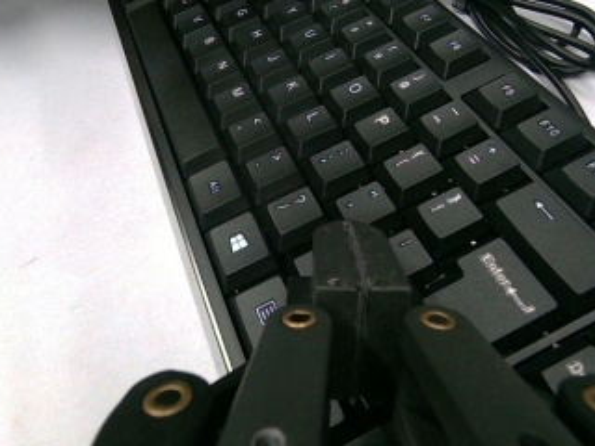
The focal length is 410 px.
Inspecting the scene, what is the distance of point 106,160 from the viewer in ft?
0.577

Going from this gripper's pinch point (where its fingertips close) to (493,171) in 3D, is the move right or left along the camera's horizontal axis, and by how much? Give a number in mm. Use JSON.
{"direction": "right", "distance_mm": 46}

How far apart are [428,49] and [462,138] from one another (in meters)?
0.043

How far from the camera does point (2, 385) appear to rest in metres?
0.132

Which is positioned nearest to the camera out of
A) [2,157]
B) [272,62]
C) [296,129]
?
[296,129]

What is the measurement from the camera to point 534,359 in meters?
0.093

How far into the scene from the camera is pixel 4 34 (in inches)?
9.54

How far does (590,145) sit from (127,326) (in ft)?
0.505

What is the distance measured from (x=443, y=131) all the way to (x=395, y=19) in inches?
2.45

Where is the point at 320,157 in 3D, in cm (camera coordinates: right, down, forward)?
(0.8, -2.1, 13.1)

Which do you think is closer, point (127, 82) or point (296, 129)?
point (296, 129)

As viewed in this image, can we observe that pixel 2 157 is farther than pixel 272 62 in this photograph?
Yes

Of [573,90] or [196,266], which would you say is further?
[573,90]

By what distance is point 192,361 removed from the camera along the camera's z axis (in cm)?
12.4

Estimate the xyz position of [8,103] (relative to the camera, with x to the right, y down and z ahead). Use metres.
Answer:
(-0.148, -0.062, 0.208)

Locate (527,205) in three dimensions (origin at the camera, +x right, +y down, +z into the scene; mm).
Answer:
(63, -5, 108)

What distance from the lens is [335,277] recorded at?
0.237 ft

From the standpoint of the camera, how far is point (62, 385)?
12.8 centimetres

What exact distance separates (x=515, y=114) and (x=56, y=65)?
225mm

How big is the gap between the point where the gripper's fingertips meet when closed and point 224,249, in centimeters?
3.4

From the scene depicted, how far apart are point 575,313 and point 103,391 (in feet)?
0.438

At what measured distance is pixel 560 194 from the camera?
0.371 ft

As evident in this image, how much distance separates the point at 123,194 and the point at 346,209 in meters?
0.096

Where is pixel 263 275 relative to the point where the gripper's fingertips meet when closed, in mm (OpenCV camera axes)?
(-21, 9, 5)

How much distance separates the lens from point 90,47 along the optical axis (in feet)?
0.727

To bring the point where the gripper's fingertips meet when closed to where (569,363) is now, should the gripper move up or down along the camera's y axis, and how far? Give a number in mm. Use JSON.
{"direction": "down", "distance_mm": 25}

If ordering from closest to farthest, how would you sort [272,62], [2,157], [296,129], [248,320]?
[248,320] < [296,129] < [272,62] < [2,157]
